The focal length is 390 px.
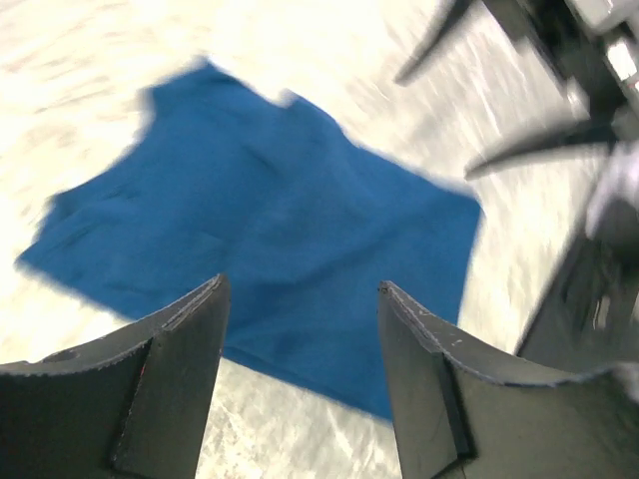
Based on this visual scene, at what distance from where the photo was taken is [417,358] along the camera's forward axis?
91 millimetres

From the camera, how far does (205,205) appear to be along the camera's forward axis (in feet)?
1.181

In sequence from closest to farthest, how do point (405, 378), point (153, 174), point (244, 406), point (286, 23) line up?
point (405, 378), point (244, 406), point (153, 174), point (286, 23)

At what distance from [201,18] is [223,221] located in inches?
10.69

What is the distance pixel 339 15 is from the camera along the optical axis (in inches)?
20.04

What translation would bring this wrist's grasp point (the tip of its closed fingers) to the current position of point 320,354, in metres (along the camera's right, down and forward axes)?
(0.008, 0.079, 0.186)

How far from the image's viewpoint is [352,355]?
0.340m

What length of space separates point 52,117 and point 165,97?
4.21 inches

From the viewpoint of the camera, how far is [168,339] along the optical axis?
9.1 cm

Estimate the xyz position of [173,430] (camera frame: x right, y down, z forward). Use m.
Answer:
(-0.035, 0.046, 0.095)

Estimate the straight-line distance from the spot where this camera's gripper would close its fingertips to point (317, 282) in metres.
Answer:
0.209

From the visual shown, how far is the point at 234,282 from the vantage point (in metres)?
0.339

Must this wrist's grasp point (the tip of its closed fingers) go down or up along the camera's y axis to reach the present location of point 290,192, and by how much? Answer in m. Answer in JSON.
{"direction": "up", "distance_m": 0.065}

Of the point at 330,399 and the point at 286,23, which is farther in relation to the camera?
the point at 286,23

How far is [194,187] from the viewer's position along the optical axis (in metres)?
0.364

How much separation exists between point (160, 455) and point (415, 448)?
0.194ft

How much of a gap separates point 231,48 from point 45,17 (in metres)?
0.196

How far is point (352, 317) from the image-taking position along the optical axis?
0.353 metres

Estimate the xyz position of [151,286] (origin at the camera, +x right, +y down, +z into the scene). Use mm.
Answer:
(-139, 37, 325)

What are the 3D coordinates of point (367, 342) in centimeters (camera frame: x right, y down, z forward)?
(4.4, 8.9, 34.7)

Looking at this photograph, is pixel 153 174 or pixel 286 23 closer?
pixel 153 174

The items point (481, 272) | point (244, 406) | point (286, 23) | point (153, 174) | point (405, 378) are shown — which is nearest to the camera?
point (405, 378)

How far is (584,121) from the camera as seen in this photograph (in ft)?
0.727

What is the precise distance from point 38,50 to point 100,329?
0.997 ft

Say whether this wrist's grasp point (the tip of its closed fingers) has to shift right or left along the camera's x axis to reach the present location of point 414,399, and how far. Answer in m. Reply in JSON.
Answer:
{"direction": "right", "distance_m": 0.029}

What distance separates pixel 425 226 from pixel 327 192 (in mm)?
107
